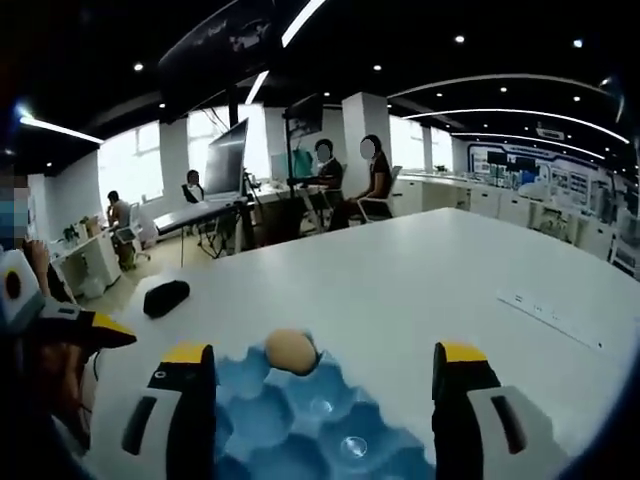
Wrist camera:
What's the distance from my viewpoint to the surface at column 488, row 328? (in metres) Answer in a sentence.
From the lens, the surface at column 488, row 328 is about 0.196 metres away.
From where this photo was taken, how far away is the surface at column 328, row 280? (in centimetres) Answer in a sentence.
The surface at column 328, row 280 is at a depth of 36.1 centimetres.
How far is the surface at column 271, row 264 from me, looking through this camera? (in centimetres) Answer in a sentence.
From where the picture was taken, the surface at column 271, row 264 is about 43.6 centimetres away.
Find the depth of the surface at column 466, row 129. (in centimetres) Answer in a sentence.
Relative to the camera, the surface at column 466, row 129 sits at a depth of 483.6 centimetres.
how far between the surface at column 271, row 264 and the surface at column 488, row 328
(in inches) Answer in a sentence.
The vector from the surface at column 271, row 264 to the surface at column 488, row 328 has a length of 16.1 inches.
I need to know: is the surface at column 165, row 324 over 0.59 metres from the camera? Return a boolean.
False
